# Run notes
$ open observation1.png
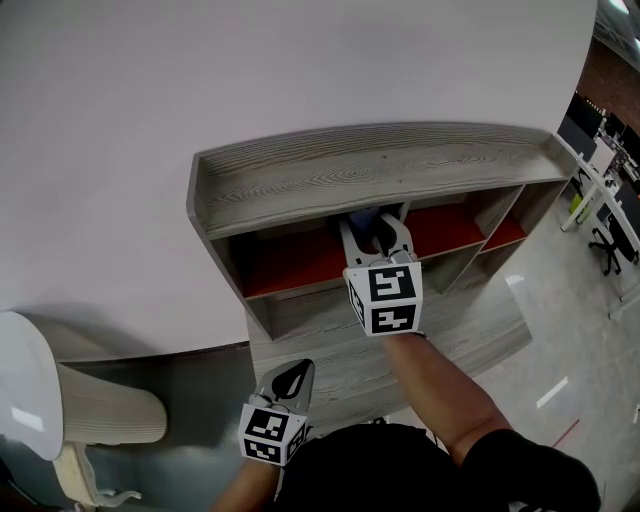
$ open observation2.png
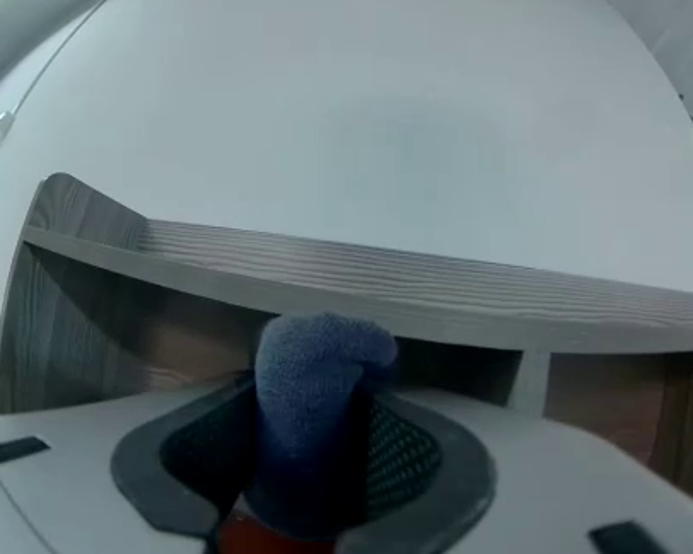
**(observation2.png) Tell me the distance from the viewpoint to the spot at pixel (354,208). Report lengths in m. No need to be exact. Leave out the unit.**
0.24

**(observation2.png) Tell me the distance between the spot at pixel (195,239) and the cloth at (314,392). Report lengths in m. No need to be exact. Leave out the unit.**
0.21

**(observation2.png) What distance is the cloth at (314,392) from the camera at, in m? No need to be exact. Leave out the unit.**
0.09

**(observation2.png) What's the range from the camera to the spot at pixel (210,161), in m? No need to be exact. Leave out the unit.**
0.26

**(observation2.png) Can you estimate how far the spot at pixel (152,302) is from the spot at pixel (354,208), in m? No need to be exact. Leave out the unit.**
0.23

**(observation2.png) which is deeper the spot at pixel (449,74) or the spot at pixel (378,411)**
spot at pixel (449,74)

